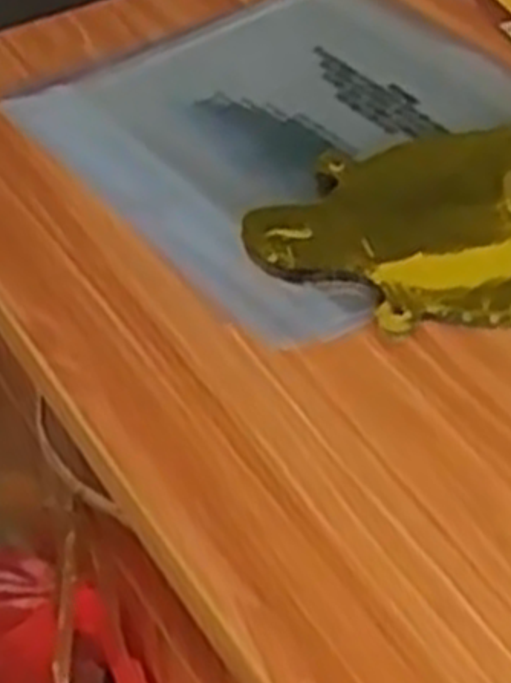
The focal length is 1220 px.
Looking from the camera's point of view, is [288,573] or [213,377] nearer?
[288,573]

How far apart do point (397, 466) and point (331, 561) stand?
0.046 m

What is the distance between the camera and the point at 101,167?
1.718 feet

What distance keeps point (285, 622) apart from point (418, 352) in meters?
0.124

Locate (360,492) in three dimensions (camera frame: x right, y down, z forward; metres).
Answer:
(0.035, 0.050, 0.405)

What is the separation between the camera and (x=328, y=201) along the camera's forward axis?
49.7 centimetres

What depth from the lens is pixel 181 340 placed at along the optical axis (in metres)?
0.447

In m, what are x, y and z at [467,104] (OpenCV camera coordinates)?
(0.098, -0.109, 0.555)

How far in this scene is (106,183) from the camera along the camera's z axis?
51.2cm

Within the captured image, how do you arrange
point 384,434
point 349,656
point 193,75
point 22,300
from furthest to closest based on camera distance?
point 193,75, point 22,300, point 384,434, point 349,656

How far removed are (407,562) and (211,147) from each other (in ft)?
0.741

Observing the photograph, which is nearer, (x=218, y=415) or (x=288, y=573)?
(x=288, y=573)

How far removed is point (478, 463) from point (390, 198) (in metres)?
0.130

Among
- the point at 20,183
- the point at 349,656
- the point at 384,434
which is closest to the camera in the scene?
the point at 349,656

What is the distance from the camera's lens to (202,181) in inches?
20.21

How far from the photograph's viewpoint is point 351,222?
1.590ft

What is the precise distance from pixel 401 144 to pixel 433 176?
0.099 feet

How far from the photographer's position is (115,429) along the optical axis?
43.0 centimetres

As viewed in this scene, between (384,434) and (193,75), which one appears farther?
(193,75)

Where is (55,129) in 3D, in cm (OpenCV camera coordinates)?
(-8.9, -9.5, 54.6)

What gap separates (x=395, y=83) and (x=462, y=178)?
0.288ft

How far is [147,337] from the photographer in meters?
0.447

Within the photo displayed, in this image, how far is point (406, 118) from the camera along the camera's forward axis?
0.552 m
